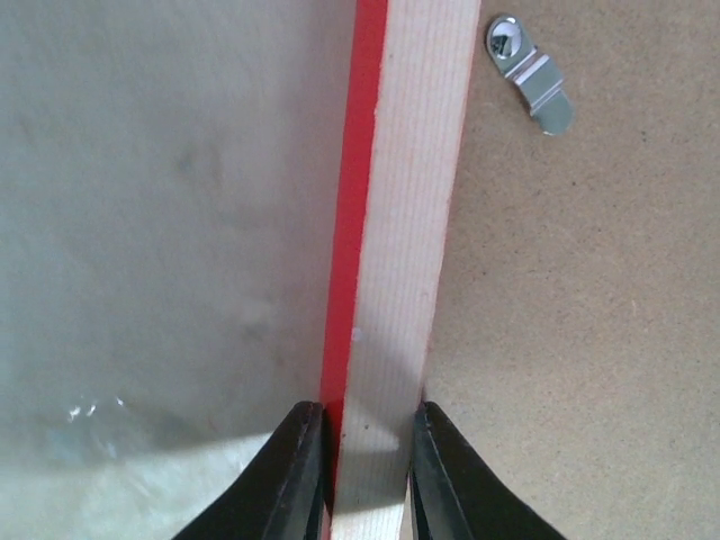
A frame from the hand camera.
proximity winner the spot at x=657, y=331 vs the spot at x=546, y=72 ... spot at x=546, y=72
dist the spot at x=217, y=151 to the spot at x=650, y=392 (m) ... 0.13
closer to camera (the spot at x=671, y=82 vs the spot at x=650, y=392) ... spot at x=671, y=82
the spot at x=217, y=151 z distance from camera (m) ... 0.08
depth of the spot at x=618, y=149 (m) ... 0.10
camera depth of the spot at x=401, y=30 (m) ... 0.07
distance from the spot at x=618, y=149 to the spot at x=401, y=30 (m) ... 0.06
